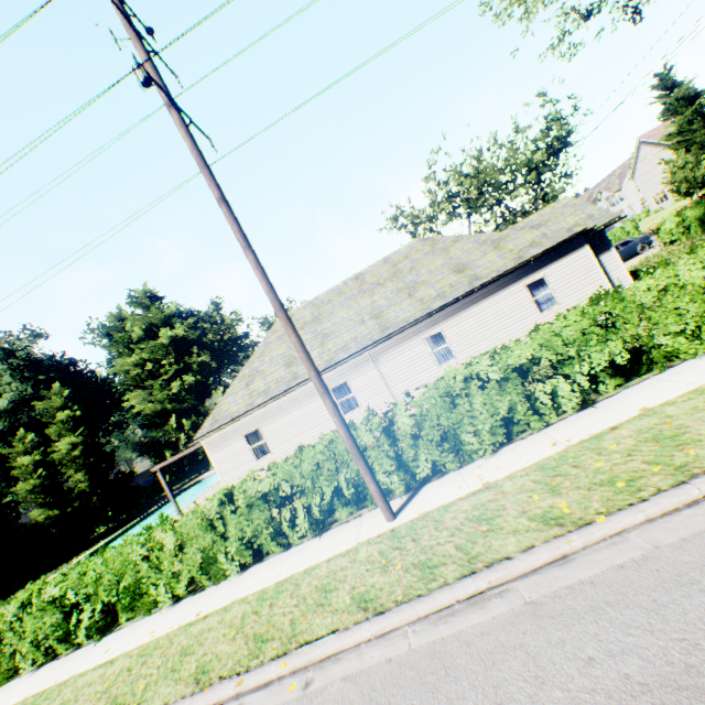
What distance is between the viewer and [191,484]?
37.6m

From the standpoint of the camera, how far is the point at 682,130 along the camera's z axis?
36.1 m

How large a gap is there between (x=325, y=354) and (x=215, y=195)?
442 inches

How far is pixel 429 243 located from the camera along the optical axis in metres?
20.1

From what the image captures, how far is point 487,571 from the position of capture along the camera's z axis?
4.14 meters

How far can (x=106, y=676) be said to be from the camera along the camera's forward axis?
6.43 metres

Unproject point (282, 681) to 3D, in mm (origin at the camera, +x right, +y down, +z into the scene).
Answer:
(-856, 4023, 4312)

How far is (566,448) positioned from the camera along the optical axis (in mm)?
5801

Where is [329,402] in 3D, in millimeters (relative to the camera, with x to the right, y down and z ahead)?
(-422, 938, 6594)

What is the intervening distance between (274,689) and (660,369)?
26.3 ft

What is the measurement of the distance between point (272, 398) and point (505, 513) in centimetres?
1355

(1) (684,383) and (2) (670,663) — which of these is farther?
(1) (684,383)

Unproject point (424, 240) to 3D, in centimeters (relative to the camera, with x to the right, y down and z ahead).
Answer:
(422, -655, 2064)

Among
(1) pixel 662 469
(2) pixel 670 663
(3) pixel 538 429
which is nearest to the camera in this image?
(2) pixel 670 663

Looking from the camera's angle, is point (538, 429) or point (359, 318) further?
point (359, 318)

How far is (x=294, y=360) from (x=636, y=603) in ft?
53.5

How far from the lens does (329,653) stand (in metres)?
4.30

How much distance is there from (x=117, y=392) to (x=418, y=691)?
70300mm

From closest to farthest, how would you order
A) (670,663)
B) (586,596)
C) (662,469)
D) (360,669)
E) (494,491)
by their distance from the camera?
(670,663) → (586,596) → (360,669) → (662,469) → (494,491)

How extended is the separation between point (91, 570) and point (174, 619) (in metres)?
2.78

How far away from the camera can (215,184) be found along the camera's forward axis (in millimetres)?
6754

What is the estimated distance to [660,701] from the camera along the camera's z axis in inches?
93.9

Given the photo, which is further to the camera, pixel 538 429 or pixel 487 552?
pixel 538 429
